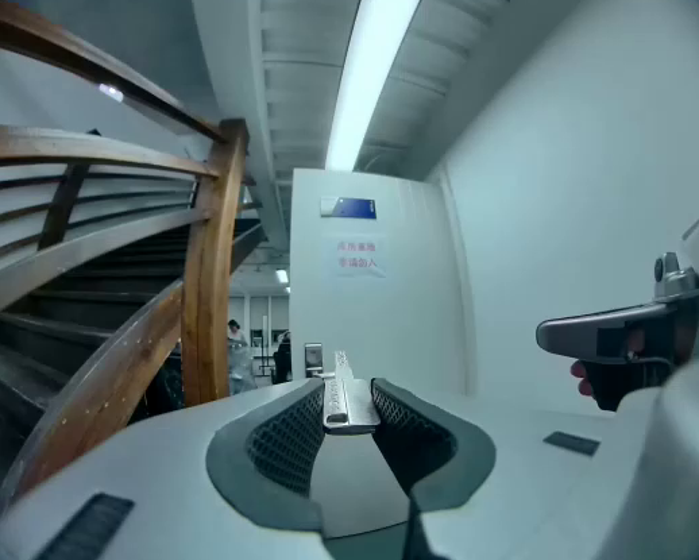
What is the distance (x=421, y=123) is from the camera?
4.044ft

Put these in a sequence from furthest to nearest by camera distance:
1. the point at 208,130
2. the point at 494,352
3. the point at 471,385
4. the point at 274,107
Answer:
the point at 274,107
the point at 471,385
the point at 494,352
the point at 208,130

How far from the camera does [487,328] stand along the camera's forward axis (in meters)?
0.846

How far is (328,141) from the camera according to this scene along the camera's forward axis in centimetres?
109.2

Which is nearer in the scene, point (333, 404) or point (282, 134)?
point (333, 404)

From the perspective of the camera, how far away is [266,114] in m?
1.036

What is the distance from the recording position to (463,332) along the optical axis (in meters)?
0.980

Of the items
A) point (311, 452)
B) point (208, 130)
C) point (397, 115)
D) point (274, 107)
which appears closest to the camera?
point (311, 452)

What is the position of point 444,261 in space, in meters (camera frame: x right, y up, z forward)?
(0.509, 0.101, 1.036)

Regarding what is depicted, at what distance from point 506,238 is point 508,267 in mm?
129

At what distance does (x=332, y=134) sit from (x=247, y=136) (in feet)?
1.655

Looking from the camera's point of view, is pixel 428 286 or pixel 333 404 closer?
pixel 333 404

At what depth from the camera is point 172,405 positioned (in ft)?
2.783

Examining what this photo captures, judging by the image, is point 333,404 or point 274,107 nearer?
point 333,404

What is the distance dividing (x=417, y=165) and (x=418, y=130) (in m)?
0.283

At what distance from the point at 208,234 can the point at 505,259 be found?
1269mm

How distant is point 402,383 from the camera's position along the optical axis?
2.827ft

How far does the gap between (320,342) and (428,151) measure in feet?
4.536

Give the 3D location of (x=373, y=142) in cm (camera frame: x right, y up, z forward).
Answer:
(18.7, 107.5, 141.4)

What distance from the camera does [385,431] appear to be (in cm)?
8.0

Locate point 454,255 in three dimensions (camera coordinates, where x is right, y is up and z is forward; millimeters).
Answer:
(578, 135, 1058)

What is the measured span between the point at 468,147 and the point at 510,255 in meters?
0.627

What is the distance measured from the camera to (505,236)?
2.485 feet
